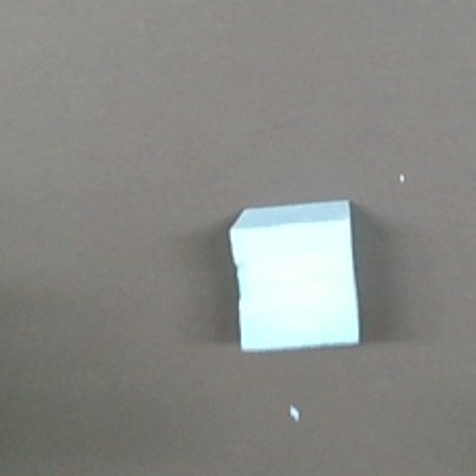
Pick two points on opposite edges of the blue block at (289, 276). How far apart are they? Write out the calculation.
Actual size ≈ 5.7 cm
Edge pixels: (238, 280), (357, 271)
Size in pixels = √((357 − 238)² + (280 − 271)²) = 119 px
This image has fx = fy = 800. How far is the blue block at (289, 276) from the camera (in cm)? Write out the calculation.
Depth = focal length × actual size / size in pixels = 800 × 5.7 / 119 = 38.3 cm
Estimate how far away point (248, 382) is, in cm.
46.1
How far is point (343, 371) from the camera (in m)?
0.457
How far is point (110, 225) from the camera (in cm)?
44.6
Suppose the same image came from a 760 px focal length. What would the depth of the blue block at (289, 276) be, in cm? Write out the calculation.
Depth = focal length × actual size / size in pixels = 760 × 5.7 / 119 = 36.4 cm
